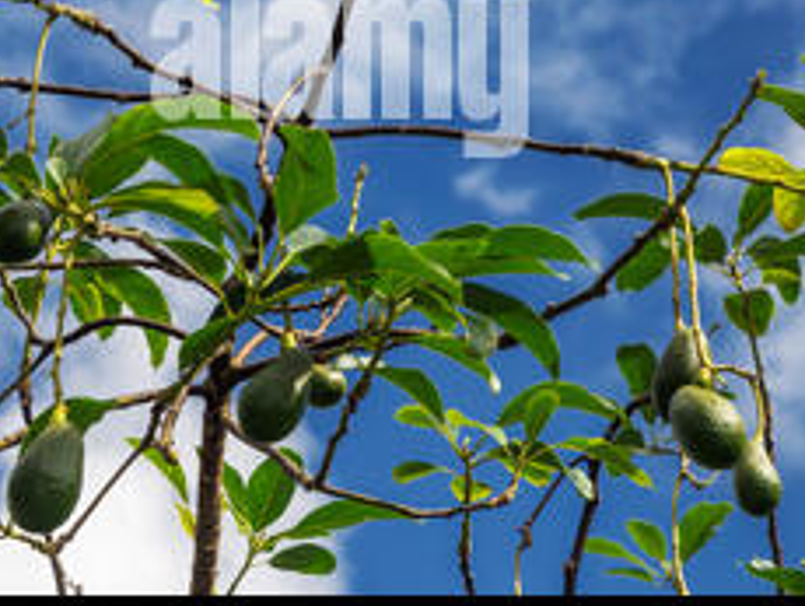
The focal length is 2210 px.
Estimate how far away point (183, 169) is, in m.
1.86
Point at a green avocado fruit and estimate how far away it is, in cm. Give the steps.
Position in the image: (47, 478)
Edge pixels: (29, 530), (64, 411)
Size in the image = √((64 − 29)² + (530 − 411)²) = 124 px
Real size ≈ 9.5 cm
Distance from the camera = focal length × real size ÷ size in the image = 2210 × 9.5 ÷ 124 = 169.3 cm
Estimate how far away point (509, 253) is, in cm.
188.1
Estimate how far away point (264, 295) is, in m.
1.87
